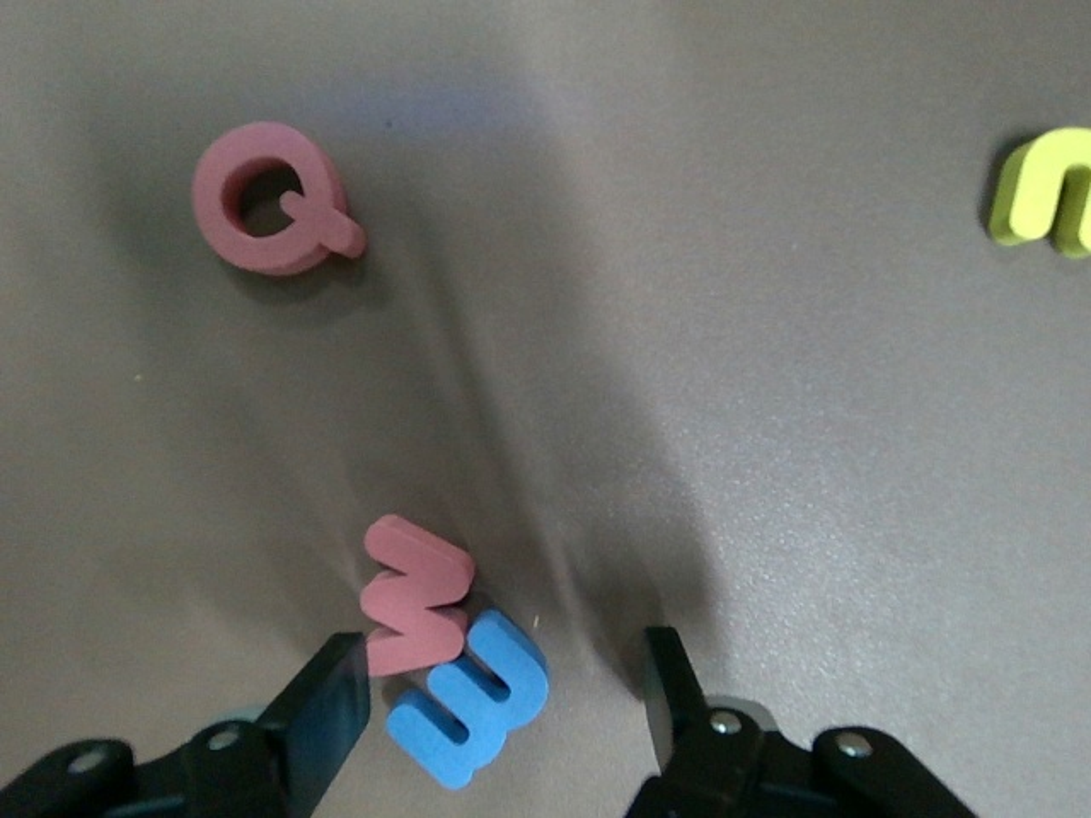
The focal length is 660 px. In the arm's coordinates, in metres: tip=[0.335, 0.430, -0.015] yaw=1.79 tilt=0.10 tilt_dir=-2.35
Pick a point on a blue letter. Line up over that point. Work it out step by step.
Blue letter: at (469, 699)
Going straight down, the gripper lands at: (505, 651)
Offset right in the image ~ -0.007 m
Offset up in the image ~ -0.005 m
Image right, in the arm's axes = (cos(yaw), sin(yaw)) = (cos(1.79), sin(1.79)) = (-0.217, 0.976)
Image up, in the arm's axes = (-sin(yaw), cos(yaw)) = (-0.976, -0.217)
Move = offset right * image right + offset up * image up = -0.007 * (-0.217, 0.976) + (-0.005) * (-0.976, -0.217) = (0.006, -0.006) m
New position = tip + move = (0.335, 0.430) + (0.006, -0.006) = (0.341, 0.424) m
Distance to move = sqrt(0.006**2 + (-0.006)**2) = 0.008 m
Already lined up (within 0.02 m)? 0.008 < 0.02, so yes
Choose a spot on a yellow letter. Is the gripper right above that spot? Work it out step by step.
Yellow letter: at (1050, 190)
Going straight down, the gripper lands at: (505, 651)
Offset right in the image ~ 0.119 m
Offset up in the image ~ 0.107 m
Image right, in the arm's axes = (cos(yaw), sin(yaw)) = (cos(1.79), sin(1.79)) = (-0.217, 0.976)
Image up, in the arm's axes = (-sin(yaw), cos(yaw)) = (-0.976, -0.217)
Move = offset right * image right + offset up * image up = 0.119 * (-0.217, 0.976) + 0.107 * (-0.976, -0.217) = (-0.130, 0.093) m
New position = tip + move = (0.335, 0.430) + (-0.130, 0.093) = (0.205, 0.523) m
Distance to move = sqrt((-0.130)**2 + 0.093**2) = 0.160 m
Lined up (within 0.02 m)? 0.160 >= 0.02, so no
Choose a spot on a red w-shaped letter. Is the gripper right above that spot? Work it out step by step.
Red w-shaped letter: at (413, 595)
Going straight down, the gripper lands at: (505, 651)
Offset right in the image ~ -0.019 m
Offset up in the image ~ 0.020 m
Image right, in the arm's axes = (cos(yaw), sin(yaw)) = (cos(1.79), sin(1.79)) = (-0.217, 0.976)
Image up, in the arm's axes = (-sin(yaw), cos(yaw)) = (-0.976, -0.217)
Move = offset right * image right + offset up * image up = -0.019 * (-0.217, 0.976) + 0.020 * (-0.976, -0.217) = (-0.015, -0.023) m
New position = tip + move = (0.335, 0.430) + (-0.015, -0.023) = (0.320, 0.407) m
Distance to move = sqrt((-0.015)**2 + (-0.023)**2) = 0.027 m
Lined up (within 0.02 m)? 0.027 >= 0.02, so no
